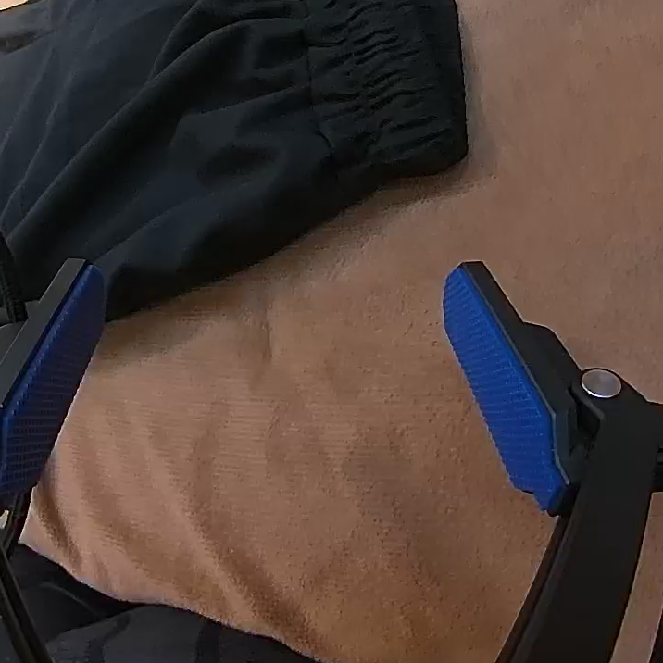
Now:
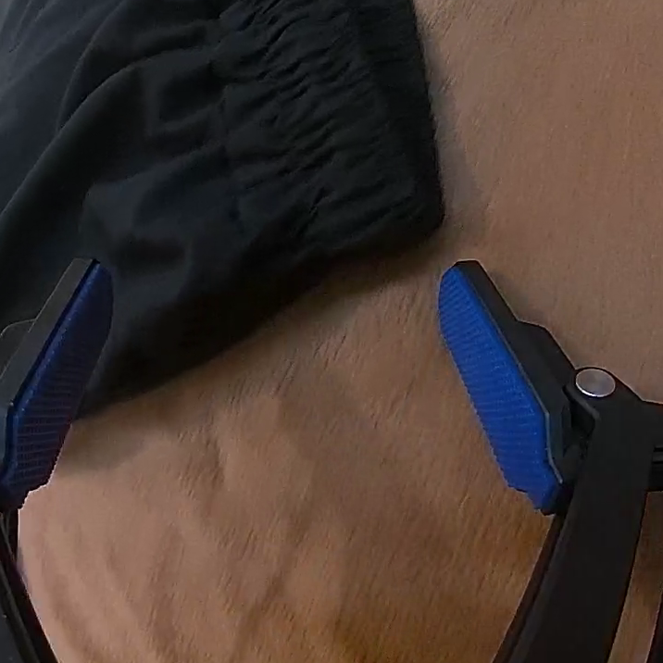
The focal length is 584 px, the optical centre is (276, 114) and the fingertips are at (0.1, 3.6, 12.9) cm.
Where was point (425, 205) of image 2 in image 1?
[456, 138]
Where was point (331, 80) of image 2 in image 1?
[396, 49]
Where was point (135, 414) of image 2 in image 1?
[195, 305]
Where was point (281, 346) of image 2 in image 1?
[335, 243]
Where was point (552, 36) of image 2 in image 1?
[554, 42]
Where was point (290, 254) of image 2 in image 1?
[356, 165]
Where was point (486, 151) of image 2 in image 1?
[501, 117]
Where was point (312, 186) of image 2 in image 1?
[377, 117]
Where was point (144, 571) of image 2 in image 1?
[187, 441]
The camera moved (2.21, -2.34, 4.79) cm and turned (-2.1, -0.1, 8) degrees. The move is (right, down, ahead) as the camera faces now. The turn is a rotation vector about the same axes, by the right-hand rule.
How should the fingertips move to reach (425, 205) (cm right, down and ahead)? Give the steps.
Match in image 1: (456, 138)
Lens distortion: small
With the camera's turn undone = (456, 138) rotated by (2.1, 0.1, -8) degrees = (457, 91)
Disparity in y = 91 - 205 = -114 px
Pixels from centre = 91 - 114 = -23 px
Depth = (focal length · move down - pixels from centre · move ahead) / disparity = (584 · (-2.34) - (-23) · 4.79) / (-114) = (-1366.56 - (-110.17)) / (-114) = -1256.39 / (-114) = 11.0 cm
Right of the camera = (x - centre x) · depth / focal length = (425 - 276) · 11.0 / 584 = 2.8 cm
Down from the camera = (y - centre y) · depth / focal length = (205 - 114) · 11.0 / 584 = 1.7 cm
Offset = (right, down, depth) - fingertips = (2.8, 1.7, 11.0) - (0.1, 3.6, 12.9) = (2.7, -1.9, -1.9) cm
Between the fingers? no
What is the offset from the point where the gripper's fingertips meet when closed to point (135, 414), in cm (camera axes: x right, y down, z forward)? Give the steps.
Match in image 1: (195, 305)
Lens distortion: too large to triangulate
Estimated depth ≈ 15.2 cm
Right of the camera ≈ -4.2 cm
Down from the camera ≈ 8.8 cm
Offset = (right, down, depth) - fingertips = (-4.2, 8.8, 15.2) - (0.1, 3.6, 12.9) = (-4.3, 5.2, 2.3) cm
Between the fingers? no
